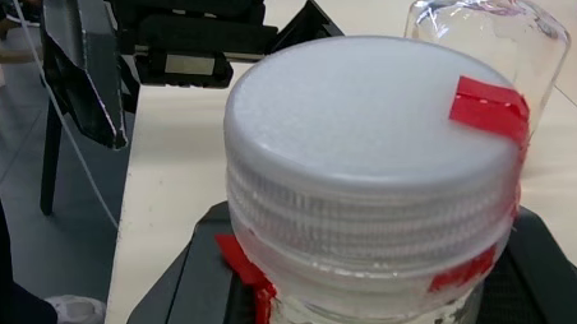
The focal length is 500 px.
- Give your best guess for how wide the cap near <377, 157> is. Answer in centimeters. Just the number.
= 3.6
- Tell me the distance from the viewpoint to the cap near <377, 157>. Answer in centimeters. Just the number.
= 5.6
